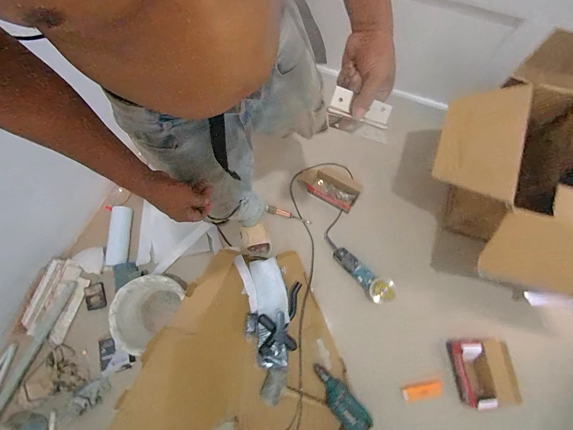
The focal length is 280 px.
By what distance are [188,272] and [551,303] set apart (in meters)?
1.306

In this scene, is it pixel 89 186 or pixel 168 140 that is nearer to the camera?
pixel 168 140

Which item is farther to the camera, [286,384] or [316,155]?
[316,155]

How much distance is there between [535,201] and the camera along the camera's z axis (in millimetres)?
776

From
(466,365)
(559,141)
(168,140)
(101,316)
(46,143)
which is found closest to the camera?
(46,143)

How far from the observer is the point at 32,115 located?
34.1 cm

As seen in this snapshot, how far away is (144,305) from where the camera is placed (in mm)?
997

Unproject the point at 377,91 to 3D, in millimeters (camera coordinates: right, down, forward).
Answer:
(129, -174, 401)

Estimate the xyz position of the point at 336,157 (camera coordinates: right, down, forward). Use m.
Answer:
(0.219, -0.252, 1.255)

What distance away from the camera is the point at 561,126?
2.646ft

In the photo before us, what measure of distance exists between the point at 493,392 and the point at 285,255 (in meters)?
0.805

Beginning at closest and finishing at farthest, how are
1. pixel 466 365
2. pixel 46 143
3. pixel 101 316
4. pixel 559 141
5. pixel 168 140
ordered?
pixel 46 143 → pixel 168 140 → pixel 559 141 → pixel 466 365 → pixel 101 316

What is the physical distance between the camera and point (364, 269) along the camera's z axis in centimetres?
105.4

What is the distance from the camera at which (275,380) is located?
3.157 feet

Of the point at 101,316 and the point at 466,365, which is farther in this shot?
the point at 101,316

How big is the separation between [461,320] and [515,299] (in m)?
0.219

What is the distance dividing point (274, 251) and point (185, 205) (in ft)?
2.108

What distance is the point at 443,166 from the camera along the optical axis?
850 mm

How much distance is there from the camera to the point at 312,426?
0.896 metres

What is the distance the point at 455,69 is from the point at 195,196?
94.4 cm

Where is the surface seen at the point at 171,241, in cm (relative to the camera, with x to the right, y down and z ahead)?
(-45.1, 10.5, 111.4)

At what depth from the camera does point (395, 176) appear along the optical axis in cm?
122.8

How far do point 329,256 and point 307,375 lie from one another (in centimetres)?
42.5
